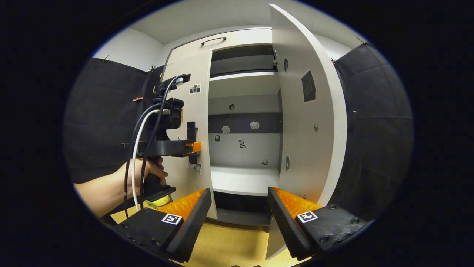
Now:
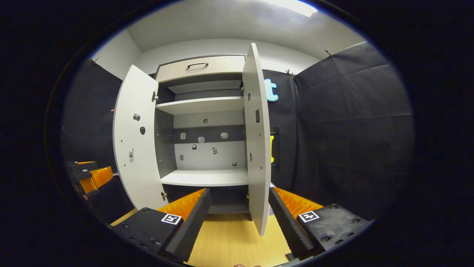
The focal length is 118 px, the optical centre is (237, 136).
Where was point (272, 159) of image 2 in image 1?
hidden
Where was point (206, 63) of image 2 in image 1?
[223, 38]
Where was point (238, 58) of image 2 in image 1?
[263, 30]
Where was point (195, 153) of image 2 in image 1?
[218, 146]
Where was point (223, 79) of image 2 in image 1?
[249, 54]
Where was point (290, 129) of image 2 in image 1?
hidden
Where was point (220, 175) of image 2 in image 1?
[246, 175]
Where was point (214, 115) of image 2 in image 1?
[243, 100]
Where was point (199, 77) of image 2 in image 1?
[216, 53]
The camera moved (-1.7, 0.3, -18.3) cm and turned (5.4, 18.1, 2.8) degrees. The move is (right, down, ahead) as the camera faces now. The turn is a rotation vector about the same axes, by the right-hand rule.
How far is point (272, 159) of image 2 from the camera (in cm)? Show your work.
In image 1: hidden, so can't triangulate
Estimated depth ≈ 110.7 cm
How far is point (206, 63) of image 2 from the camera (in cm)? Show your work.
In image 1: (223, 38)
Lens distortion: too large to triangulate
Estimated depth ≈ 52.5 cm
